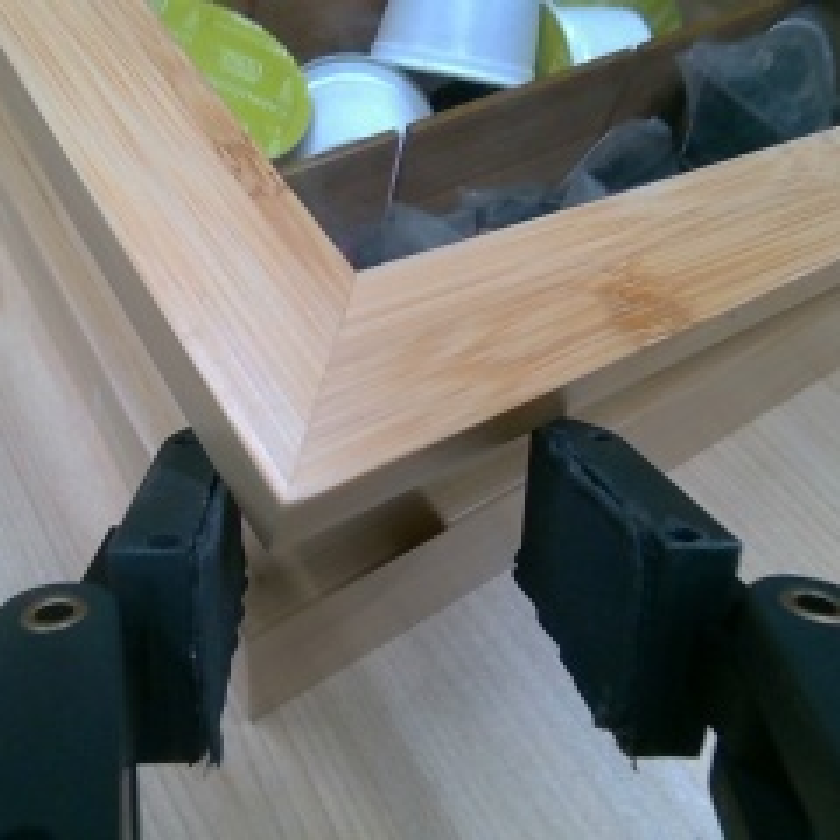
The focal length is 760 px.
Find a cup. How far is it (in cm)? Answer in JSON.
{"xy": [463, 40], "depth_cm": 19.4}
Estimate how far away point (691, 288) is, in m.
0.100
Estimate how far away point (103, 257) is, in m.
0.096
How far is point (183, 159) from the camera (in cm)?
9.7
